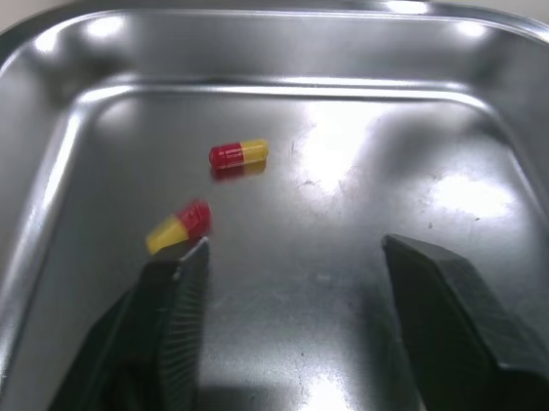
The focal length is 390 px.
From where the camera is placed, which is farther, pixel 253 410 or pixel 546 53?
pixel 546 53

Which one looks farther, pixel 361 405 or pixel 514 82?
pixel 514 82

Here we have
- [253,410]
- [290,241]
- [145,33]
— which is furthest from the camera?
[145,33]

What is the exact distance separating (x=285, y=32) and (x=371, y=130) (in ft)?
0.159

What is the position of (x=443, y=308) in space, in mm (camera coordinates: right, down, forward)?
(31, 19, 71)

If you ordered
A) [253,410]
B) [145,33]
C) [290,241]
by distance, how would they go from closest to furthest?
[253,410] → [290,241] → [145,33]

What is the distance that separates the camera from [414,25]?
0.144 metres

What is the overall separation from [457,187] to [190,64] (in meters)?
0.106

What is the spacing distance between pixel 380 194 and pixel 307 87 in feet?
0.179

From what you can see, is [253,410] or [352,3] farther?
[352,3]

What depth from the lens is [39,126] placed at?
0.120 meters

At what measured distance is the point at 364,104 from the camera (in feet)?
0.487

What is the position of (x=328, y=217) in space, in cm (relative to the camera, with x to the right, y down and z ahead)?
(1.6, 0.4, 11.8)

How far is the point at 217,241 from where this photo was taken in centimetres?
11.0

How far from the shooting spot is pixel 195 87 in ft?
0.483

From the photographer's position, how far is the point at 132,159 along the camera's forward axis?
0.126m

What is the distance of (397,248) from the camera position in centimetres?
10.0

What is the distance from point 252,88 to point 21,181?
85 millimetres

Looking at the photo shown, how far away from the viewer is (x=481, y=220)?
4.75 inches

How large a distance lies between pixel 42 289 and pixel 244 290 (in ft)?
0.173

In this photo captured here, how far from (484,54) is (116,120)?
140 mm

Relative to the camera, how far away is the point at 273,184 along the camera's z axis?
0.123m

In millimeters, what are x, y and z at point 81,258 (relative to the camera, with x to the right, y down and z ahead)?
(-54, 15, 104)
